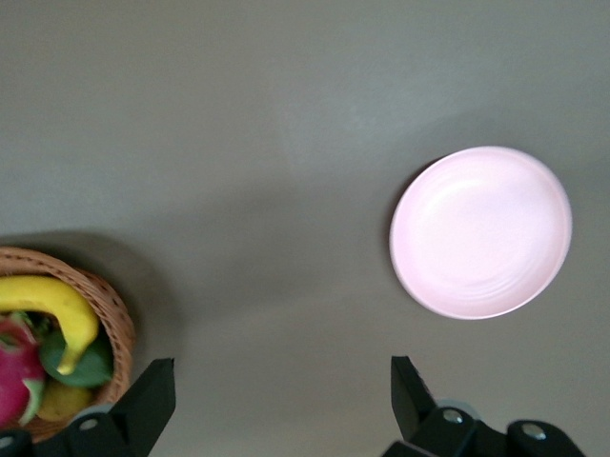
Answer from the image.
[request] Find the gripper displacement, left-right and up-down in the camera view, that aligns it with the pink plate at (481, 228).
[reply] right by 21.7 centimeters / up by 3.0 centimeters
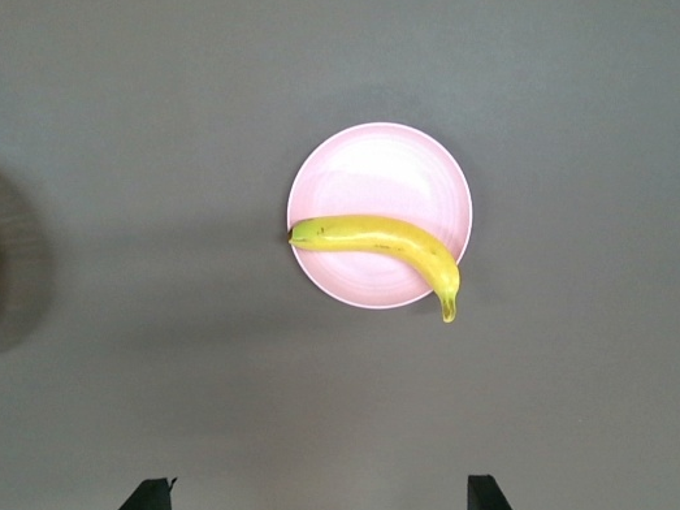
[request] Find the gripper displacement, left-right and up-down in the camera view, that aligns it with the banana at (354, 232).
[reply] right by 1.6 centimeters / up by 9.0 centimeters
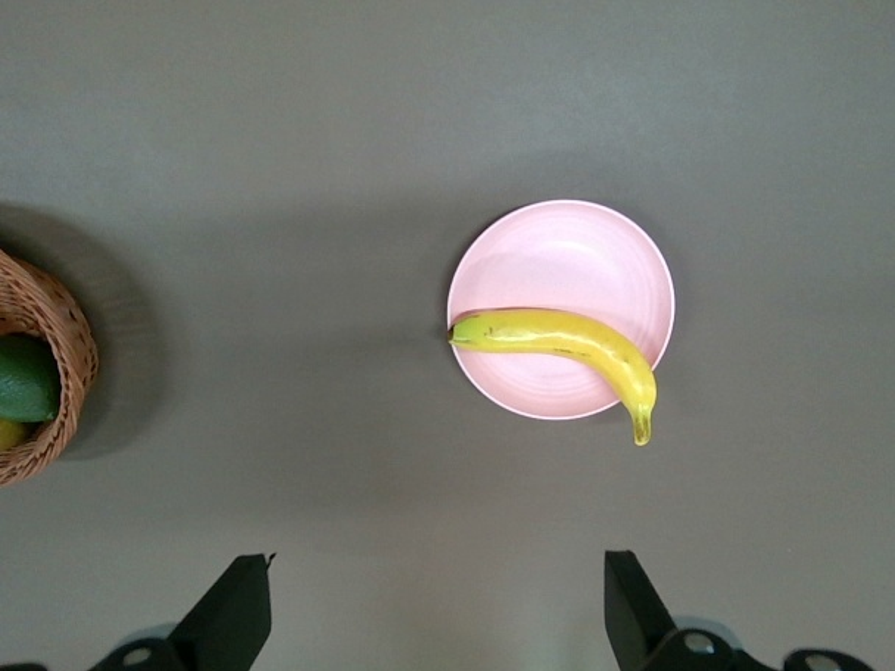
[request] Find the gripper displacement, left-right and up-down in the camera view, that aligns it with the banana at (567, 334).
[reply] right by 9.3 centimeters / up by 4.0 centimeters
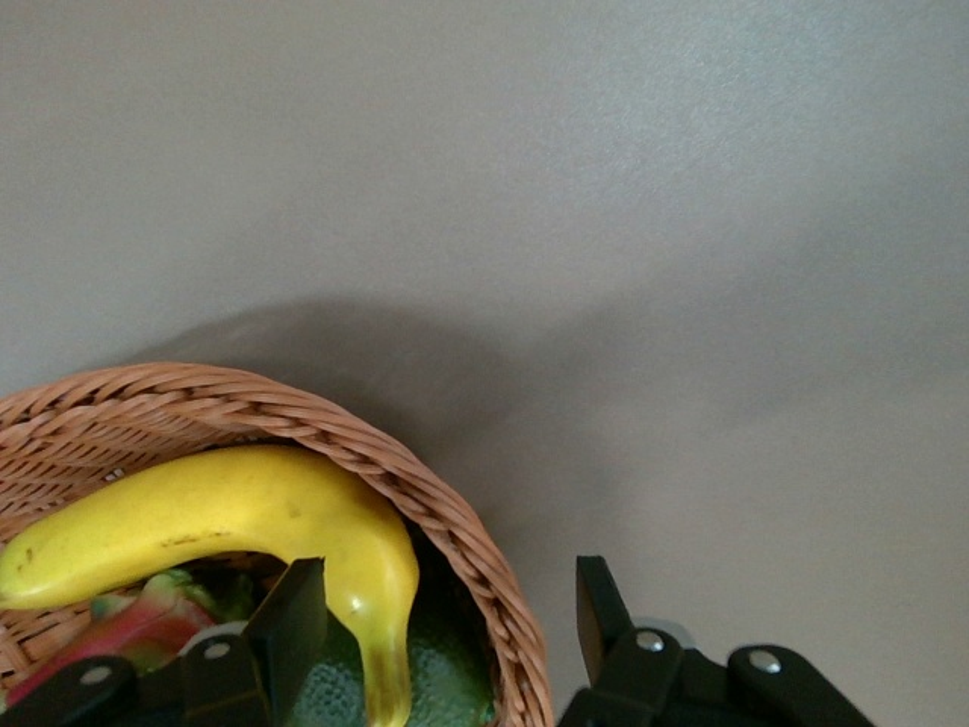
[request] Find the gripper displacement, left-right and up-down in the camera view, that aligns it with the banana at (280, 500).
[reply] left by 6.0 centimeters / up by 0.9 centimeters
